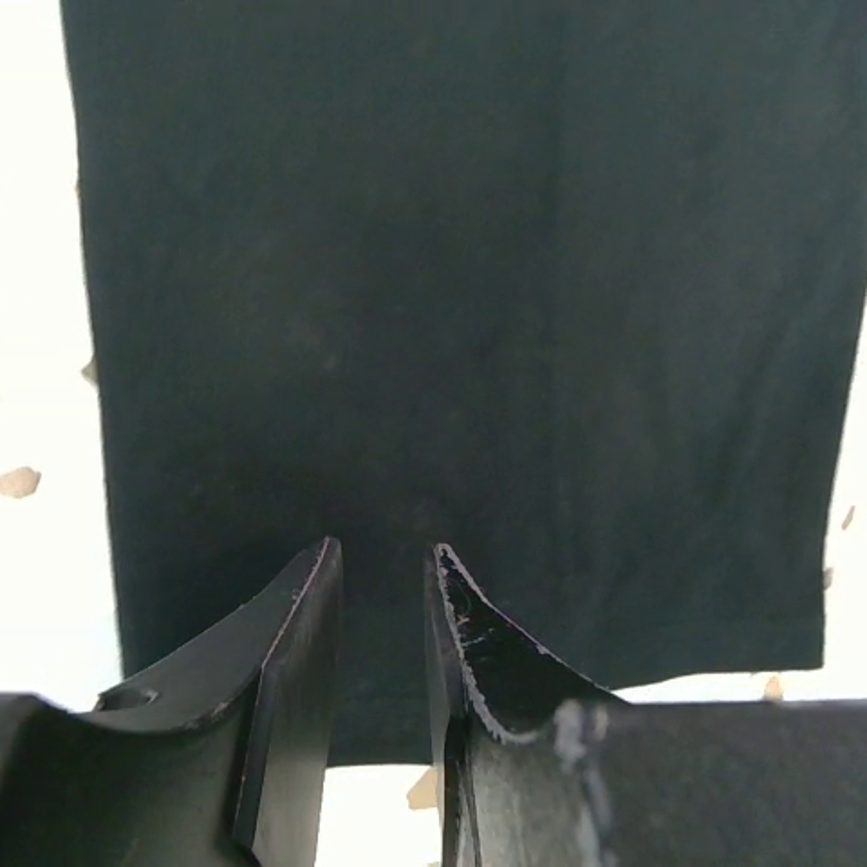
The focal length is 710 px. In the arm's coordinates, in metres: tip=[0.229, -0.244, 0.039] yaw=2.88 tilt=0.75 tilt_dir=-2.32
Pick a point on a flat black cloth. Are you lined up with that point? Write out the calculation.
Flat black cloth: pixel (481, 271)
Going straight down, the gripper lands at: (339, 517)
Error right in the image ~ 0.038 m
Error up in the image ~ 0.059 m
Image right, in the arm's axes = (cos(yaw), sin(yaw)) = (cos(2.88), sin(2.88)) = (-0.966, 0.259)
Image up, in the arm's axes = (-sin(yaw), cos(yaw)) = (-0.259, -0.966)
Move = error right * image right + error up * image up = 0.038 * (-0.966, 0.259) + 0.059 * (-0.259, -0.966) = (-0.052, -0.047) m
Goal = tip + move = (0.229, -0.244) + (-0.052, -0.047) = (0.177, -0.291) m
Distance to move = sqrt((-0.052)**2 + (-0.047)**2) = 0.070 m
Lined up (within 0.02 m)? 0.070 >= 0.02, so no
